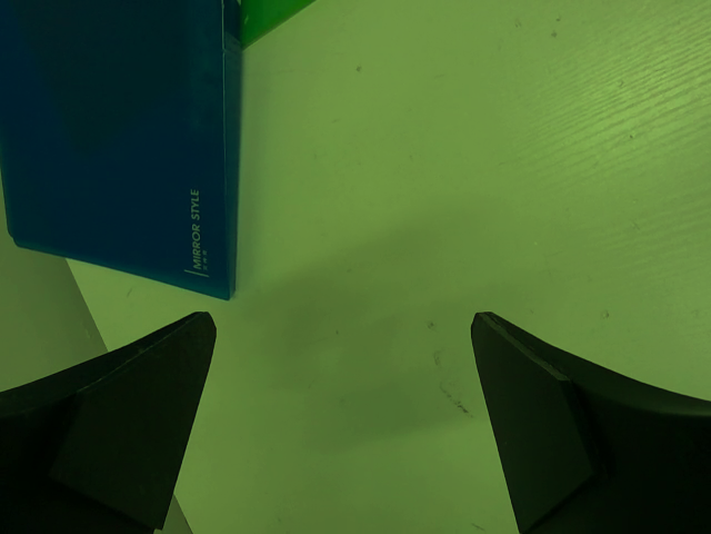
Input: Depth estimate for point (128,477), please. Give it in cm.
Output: 9.5 centimeters
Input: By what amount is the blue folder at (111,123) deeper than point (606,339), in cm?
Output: 7.3 centimeters
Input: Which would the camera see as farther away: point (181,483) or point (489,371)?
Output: point (181,483)
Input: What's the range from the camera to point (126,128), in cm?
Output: 29.3 centimeters
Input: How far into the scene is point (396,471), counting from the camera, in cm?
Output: 28.3 centimeters
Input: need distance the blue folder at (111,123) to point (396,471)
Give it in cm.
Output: 30.6 centimeters
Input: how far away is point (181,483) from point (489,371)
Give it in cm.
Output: 32.5 centimeters
